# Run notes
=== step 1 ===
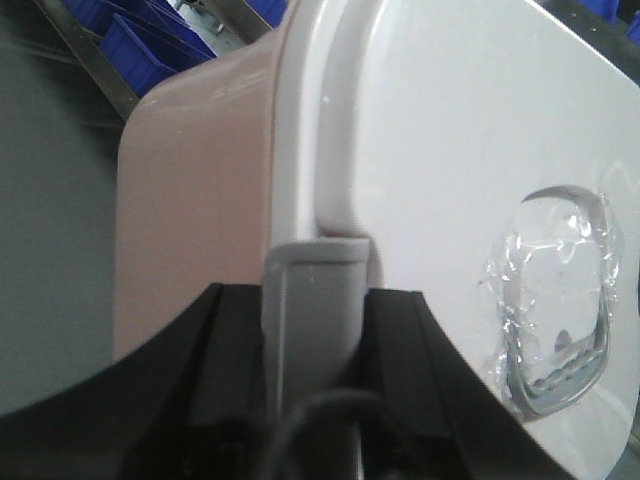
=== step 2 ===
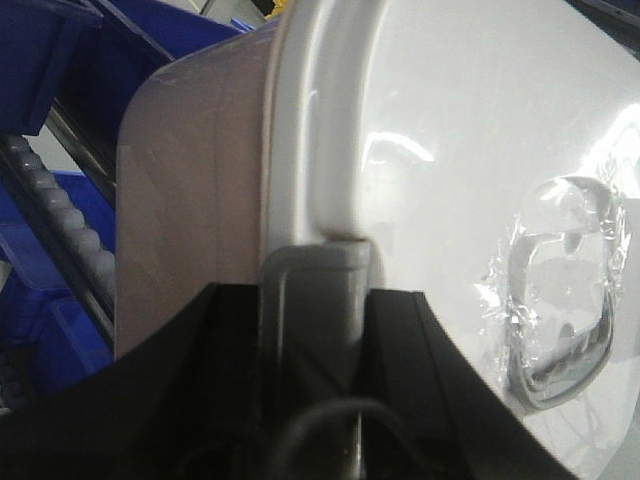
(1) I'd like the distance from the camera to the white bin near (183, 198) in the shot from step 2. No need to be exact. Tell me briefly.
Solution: 6 in.
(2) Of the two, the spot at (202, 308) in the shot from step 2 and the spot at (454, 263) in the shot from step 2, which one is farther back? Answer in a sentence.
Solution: I'd go with the spot at (454, 263) in the shot from step 2.
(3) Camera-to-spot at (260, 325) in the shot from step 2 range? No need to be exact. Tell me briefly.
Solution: Its depth is about 4 in.
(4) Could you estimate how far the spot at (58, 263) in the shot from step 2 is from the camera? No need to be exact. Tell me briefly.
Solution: About 20 in.
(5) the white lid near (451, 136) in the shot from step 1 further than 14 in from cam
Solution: No
